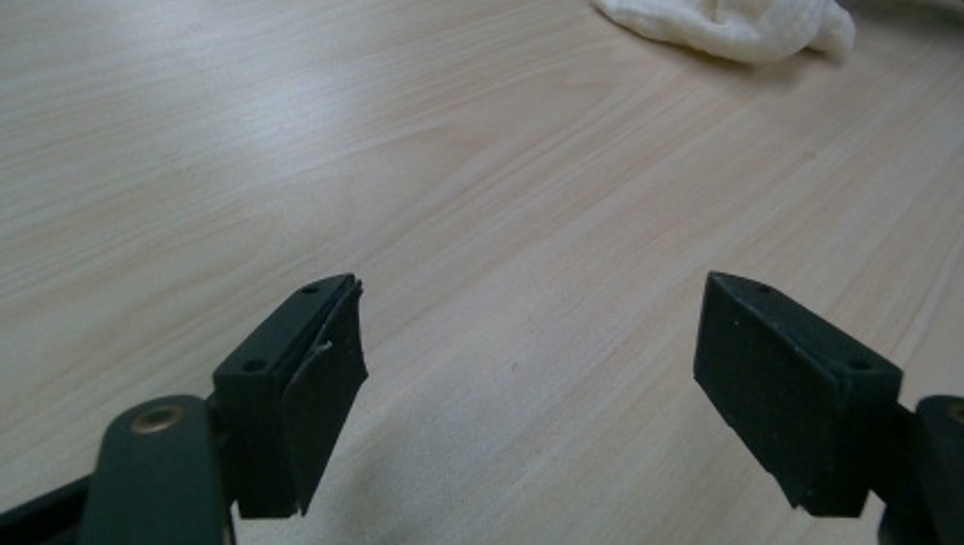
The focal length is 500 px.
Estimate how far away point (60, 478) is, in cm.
11.8
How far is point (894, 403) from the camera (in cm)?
6.6
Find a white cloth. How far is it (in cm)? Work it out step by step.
Pixel: (749, 30)
Endpoints: (637, 31), (853, 31)
Size in pixels = 853 - 637 = 216 px
Actual size ≈ 11.0 cm
Distance = focal length × actual size / size in pixels = 500 × 11.0 / 216 = 25.5 cm
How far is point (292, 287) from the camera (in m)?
0.154
